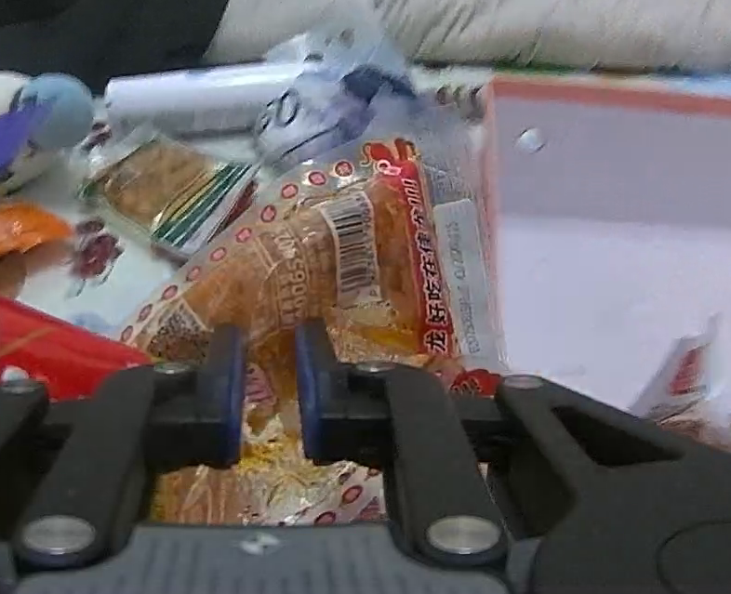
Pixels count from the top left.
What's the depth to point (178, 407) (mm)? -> Close to 91 millimeters.
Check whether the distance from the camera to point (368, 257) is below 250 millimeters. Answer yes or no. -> yes
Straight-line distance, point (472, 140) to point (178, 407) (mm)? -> It comes to 412 millimeters.
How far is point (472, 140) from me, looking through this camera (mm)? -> Point (472, 140) sits about 472 millimeters away.
